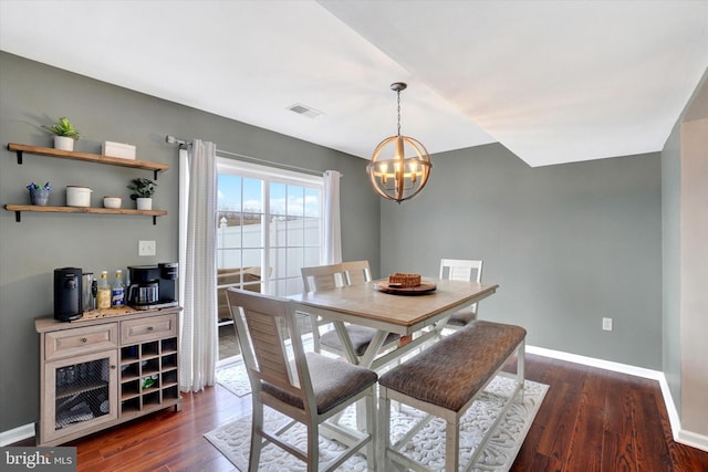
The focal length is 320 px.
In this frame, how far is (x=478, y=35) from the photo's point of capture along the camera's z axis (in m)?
1.34

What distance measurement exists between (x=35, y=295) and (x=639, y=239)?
4942mm

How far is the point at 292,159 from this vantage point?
12.1ft

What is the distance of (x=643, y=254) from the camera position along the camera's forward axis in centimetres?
311

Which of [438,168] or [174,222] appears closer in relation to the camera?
[174,222]

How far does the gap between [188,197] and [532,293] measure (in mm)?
3666

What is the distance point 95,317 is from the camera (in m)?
2.06

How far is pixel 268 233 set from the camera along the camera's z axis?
11.6ft

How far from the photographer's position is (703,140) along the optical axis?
2.04 meters

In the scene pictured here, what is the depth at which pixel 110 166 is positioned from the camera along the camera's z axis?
2.41 m

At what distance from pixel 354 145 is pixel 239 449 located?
10.6 feet

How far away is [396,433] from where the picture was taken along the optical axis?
2.18 meters

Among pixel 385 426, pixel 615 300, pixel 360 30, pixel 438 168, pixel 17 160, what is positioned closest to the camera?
pixel 360 30

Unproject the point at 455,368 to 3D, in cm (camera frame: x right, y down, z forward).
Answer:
(54, 71, 174)

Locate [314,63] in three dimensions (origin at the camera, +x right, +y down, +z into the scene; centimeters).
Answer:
(-25, -111, 208)

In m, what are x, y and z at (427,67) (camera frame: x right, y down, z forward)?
(0.35, -0.81, 1.56)

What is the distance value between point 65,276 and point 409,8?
7.83ft

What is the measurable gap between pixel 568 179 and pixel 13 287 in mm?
4746

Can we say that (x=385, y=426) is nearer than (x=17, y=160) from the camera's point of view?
Yes

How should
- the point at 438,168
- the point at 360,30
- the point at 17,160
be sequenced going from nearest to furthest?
the point at 360,30, the point at 17,160, the point at 438,168

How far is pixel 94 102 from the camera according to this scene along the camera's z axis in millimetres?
2332

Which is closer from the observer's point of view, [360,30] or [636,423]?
[360,30]

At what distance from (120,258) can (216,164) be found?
1.08 m
